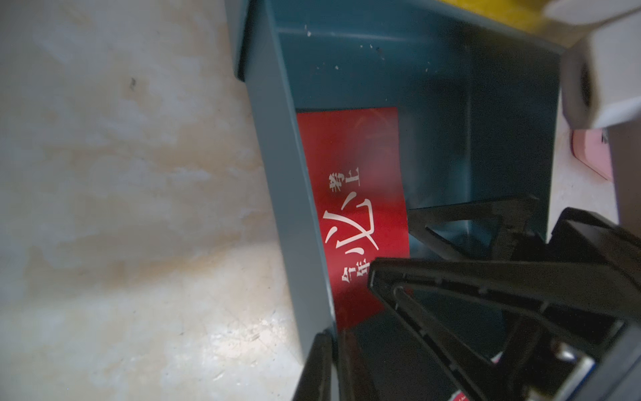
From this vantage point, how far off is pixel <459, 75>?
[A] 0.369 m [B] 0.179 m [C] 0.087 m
B
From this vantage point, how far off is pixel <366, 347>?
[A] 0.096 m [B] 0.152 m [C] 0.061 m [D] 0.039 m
B
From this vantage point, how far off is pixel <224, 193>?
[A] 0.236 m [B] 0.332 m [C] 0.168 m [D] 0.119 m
D
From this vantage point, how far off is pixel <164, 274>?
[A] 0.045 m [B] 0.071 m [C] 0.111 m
C
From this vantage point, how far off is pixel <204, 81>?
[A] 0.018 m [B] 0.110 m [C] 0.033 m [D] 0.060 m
B
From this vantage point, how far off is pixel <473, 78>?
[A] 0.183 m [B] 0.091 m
A
